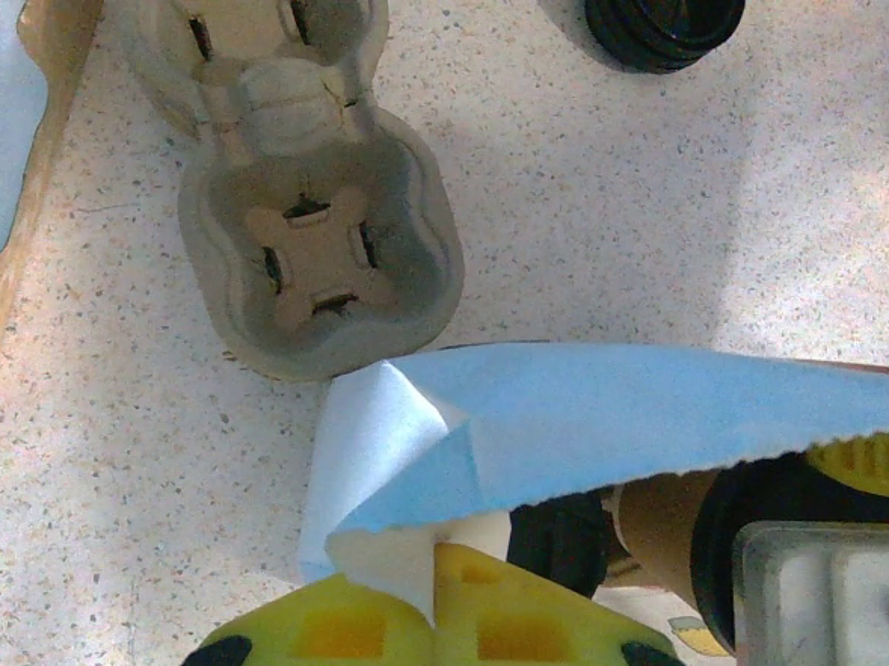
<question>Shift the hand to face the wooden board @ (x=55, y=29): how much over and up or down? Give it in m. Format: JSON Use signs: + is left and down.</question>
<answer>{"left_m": 0.162, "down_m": -0.086}</answer>
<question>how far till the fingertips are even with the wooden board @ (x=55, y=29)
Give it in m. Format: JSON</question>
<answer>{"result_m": 0.212}</answer>
